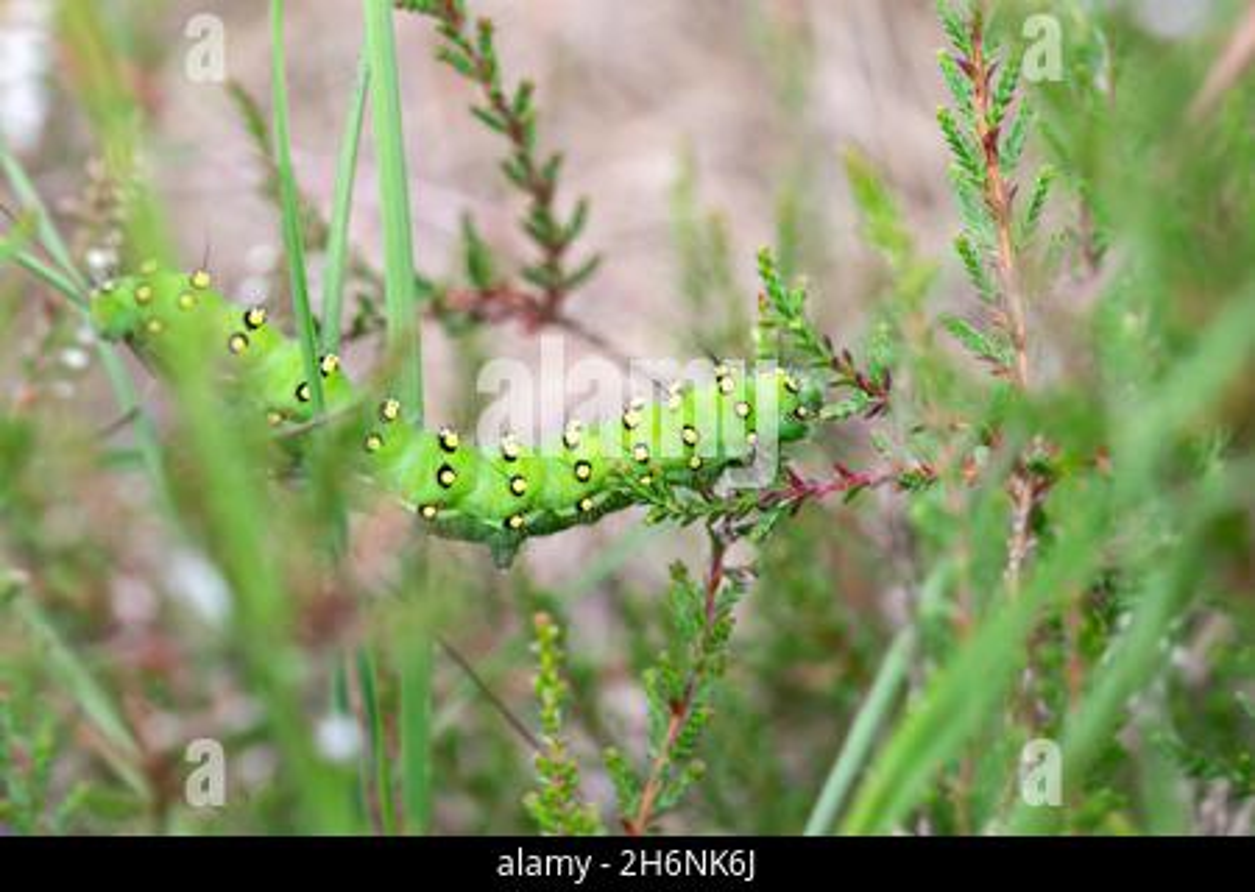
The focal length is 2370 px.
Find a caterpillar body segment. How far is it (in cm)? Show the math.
Pixel: (450, 461)
Opposite edges: (99, 327), (796, 439)
Apparent size = sqrt((796 - 99)^2 + (439 - 327)^2) = 706 px
Physical size: about 5.3 cm
Distance = focal length * physical size / apparent size = 2370 * 5.3 / 706 = 17.8 cm
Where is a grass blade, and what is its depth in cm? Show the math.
Pixel: (344, 213)
Opposite edges: (327, 349), (363, 59)
Apparent size = sqrt((363 - 327)^2 + (349 - 59)^2) = 292 px
Physical size: about 2.2 cm
Distance = focal length * physical size / apparent size = 2370 * 2.2 / 292 = 17.9 cm
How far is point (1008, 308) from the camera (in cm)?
16.4
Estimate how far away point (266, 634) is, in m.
0.12
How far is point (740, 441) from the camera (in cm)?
17.5
